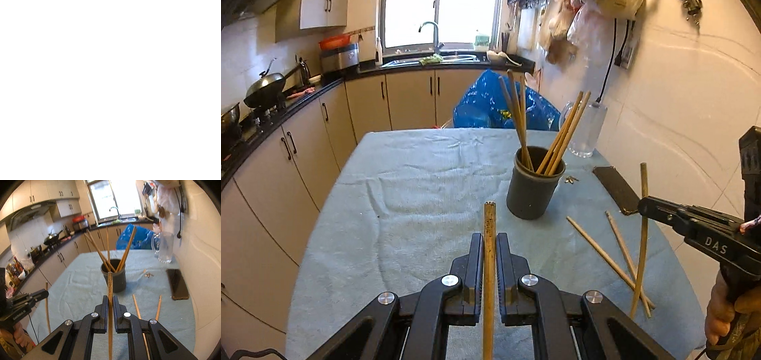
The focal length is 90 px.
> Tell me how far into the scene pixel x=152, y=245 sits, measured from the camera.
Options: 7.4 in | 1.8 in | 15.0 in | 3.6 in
15.0 in
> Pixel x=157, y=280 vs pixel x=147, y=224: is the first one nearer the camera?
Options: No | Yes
Yes
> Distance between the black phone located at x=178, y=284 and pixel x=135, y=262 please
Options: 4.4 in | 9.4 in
9.4 in
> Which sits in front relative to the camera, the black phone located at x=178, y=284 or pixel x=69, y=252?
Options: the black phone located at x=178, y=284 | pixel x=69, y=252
the black phone located at x=178, y=284
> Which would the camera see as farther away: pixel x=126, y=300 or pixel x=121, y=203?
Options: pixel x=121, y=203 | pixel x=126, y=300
pixel x=121, y=203
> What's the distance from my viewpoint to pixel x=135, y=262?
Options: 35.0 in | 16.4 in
16.4 in
